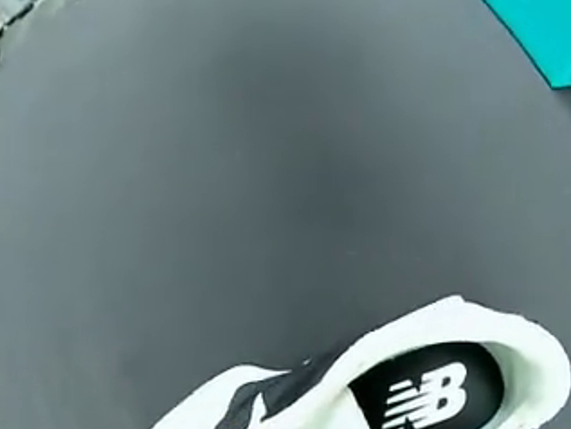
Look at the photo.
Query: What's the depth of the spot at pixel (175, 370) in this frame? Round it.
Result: 26 cm
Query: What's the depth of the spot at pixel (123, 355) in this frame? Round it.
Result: 27 cm
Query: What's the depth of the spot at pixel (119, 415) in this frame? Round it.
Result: 25 cm
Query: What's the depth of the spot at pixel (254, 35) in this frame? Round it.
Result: 34 cm
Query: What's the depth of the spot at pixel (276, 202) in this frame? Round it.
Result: 28 cm
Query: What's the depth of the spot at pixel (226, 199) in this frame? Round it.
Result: 29 cm
